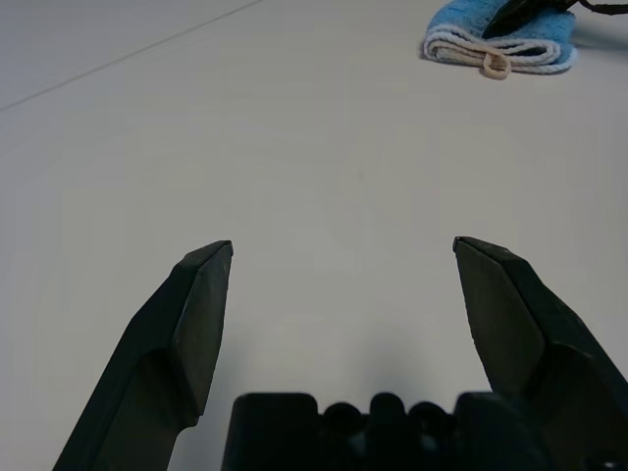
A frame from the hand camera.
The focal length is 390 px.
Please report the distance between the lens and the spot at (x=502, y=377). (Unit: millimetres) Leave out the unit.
92
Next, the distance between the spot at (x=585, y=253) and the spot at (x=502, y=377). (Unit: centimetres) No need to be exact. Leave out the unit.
19
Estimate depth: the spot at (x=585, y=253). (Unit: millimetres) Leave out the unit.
234
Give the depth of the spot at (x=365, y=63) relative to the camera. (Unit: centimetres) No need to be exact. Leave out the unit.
44
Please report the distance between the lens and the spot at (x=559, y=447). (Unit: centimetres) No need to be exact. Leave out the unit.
8
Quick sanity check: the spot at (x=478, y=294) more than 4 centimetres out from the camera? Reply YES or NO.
YES
